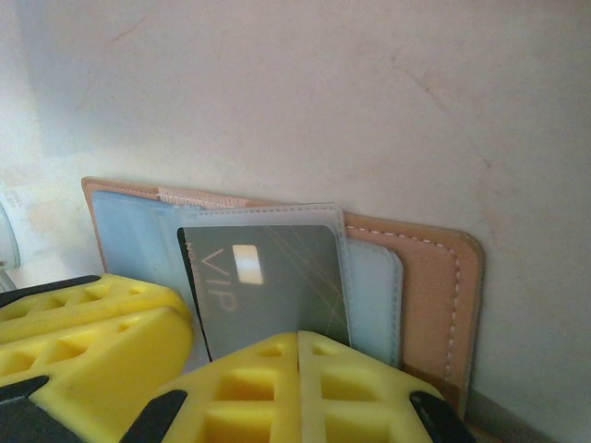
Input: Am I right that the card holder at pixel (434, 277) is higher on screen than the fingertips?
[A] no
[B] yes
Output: [B]
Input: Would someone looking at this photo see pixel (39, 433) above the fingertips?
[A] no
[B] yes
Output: [A]
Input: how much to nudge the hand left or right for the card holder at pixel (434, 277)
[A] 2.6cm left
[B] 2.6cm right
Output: [B]
